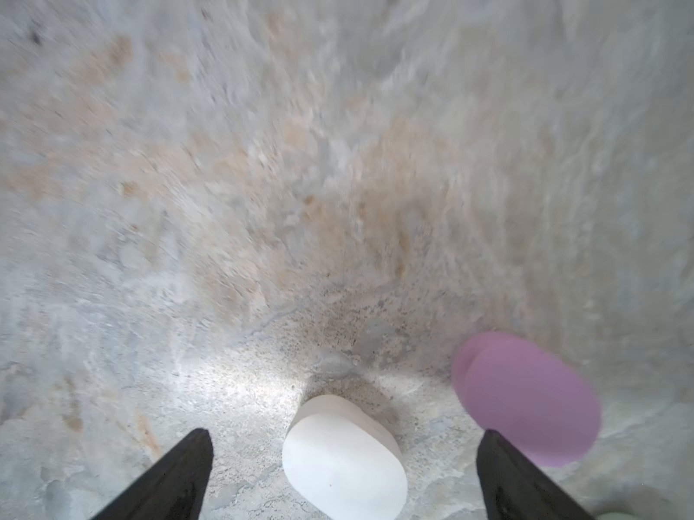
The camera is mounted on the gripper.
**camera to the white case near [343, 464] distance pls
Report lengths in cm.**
12.9 cm.

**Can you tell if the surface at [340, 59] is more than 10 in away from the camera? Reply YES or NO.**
NO.

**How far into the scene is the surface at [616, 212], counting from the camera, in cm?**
14.2 cm.

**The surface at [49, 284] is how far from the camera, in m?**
0.151 m.

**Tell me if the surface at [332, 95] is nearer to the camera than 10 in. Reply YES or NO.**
YES.

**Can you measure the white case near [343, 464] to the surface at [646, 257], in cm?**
16.8 cm.

